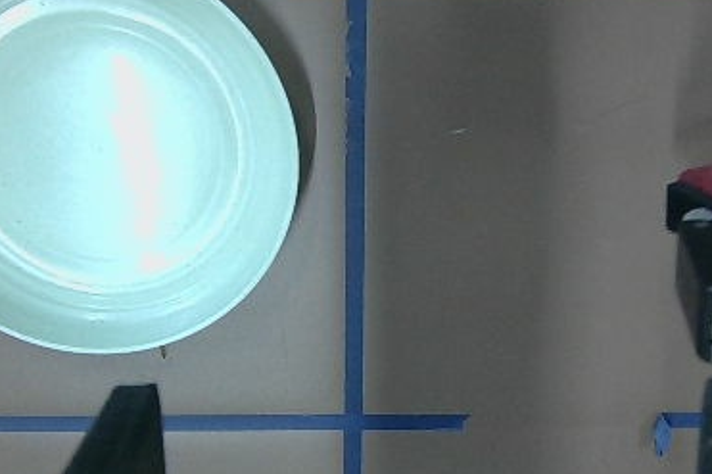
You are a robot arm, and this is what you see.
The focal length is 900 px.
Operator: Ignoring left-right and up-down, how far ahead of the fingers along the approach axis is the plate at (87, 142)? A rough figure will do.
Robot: 0.28 metres
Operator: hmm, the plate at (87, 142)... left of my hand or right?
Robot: left
